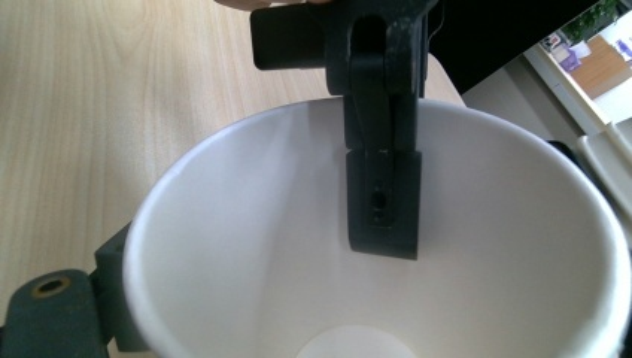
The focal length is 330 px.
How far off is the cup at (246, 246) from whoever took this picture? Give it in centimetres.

8.9 centimetres

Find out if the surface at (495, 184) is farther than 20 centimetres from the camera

nope

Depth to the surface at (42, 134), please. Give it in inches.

5.8 inches

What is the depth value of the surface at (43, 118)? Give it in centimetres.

15.1 centimetres

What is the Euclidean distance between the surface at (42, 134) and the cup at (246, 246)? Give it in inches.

5.0 inches

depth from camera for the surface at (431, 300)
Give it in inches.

3.9 inches

